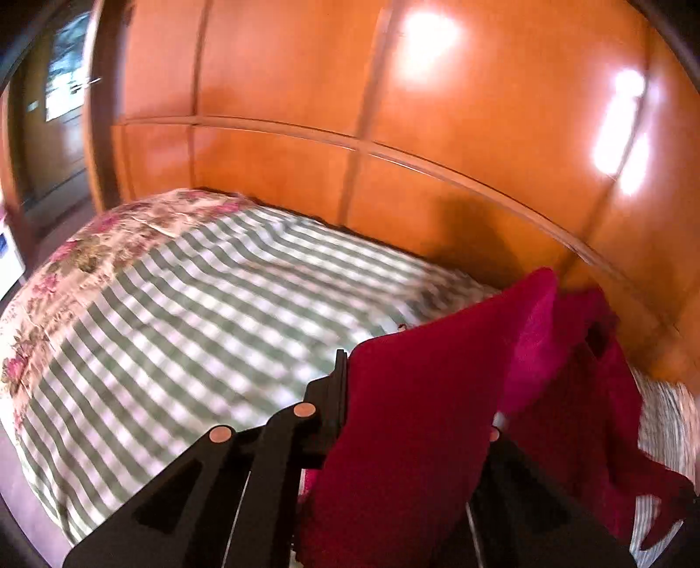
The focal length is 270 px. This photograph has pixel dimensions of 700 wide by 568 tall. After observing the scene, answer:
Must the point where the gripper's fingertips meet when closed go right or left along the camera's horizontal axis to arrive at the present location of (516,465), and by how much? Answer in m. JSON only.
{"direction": "right", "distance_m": 0.045}

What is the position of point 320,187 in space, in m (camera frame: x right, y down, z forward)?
(-0.056, -0.200, 0.479)

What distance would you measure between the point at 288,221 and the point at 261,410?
12.71 inches

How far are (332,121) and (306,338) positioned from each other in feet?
1.178

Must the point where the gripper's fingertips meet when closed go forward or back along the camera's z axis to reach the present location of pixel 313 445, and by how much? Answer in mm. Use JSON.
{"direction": "back", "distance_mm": 62}

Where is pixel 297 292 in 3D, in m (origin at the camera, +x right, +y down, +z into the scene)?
(-0.065, -0.003, 0.327)

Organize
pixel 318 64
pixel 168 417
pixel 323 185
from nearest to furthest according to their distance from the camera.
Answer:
1. pixel 168 417
2. pixel 318 64
3. pixel 323 185

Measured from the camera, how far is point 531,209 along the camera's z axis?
371mm

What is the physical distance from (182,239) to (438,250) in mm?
431

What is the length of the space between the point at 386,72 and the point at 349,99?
79 mm

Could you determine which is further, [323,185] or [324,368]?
[323,185]

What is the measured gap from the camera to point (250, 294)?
0.306 meters

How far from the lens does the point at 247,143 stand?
1.495 ft

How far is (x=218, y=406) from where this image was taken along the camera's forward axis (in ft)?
0.671

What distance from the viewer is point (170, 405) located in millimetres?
190

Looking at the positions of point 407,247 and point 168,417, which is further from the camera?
point 407,247

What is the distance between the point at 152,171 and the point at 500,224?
33.45 inches

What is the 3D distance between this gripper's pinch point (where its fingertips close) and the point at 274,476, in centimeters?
8.1

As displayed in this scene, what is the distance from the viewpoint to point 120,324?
22.7 cm

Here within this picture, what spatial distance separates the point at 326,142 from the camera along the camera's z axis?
1.390ft

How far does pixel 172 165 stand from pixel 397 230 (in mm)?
578

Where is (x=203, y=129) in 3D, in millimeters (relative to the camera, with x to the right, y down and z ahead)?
(-318, -357, 441)

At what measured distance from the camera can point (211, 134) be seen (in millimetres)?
449

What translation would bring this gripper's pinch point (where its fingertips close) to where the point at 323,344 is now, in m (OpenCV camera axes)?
(-0.028, 0.017, 0.147)

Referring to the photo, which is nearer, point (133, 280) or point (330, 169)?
point (133, 280)

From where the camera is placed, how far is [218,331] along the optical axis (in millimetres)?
258

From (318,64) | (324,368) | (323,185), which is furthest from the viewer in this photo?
(323,185)
